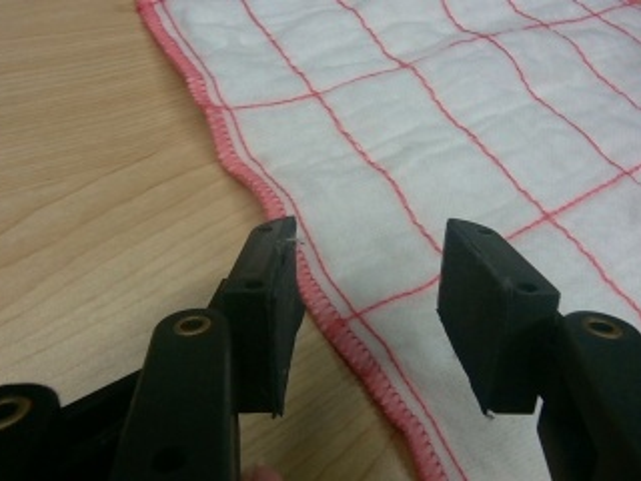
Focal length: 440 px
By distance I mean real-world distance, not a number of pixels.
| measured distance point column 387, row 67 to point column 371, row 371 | 142 millimetres |
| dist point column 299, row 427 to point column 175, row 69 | 152 millimetres |
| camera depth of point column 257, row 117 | 174 millimetres |
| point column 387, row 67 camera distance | 201 millimetres |
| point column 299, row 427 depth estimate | 115 millimetres |
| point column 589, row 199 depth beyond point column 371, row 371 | 46 millimetres |
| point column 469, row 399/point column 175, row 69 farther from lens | point column 175, row 69 |
